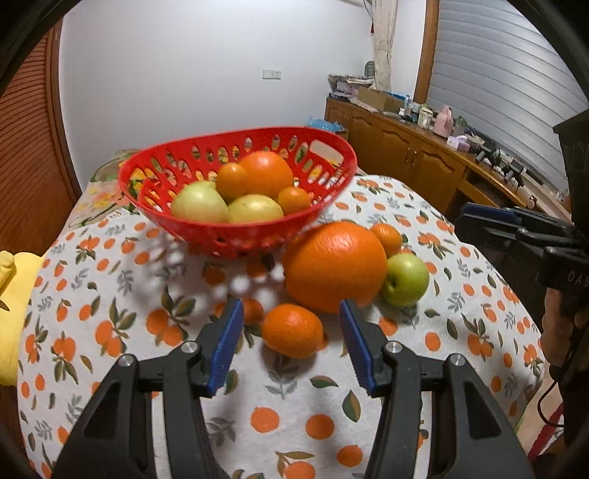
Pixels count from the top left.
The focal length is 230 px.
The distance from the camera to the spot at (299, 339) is 14 centimeters.
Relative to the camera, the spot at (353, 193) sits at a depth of 36 centimeters.
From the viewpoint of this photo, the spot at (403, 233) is 30 centimeters away.
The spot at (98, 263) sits 21 centimeters from the camera.
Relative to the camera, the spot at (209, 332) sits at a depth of 9 centimeters.
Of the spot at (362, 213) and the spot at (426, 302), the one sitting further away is the spot at (362, 213).
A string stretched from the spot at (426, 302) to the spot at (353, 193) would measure 22 centimeters.
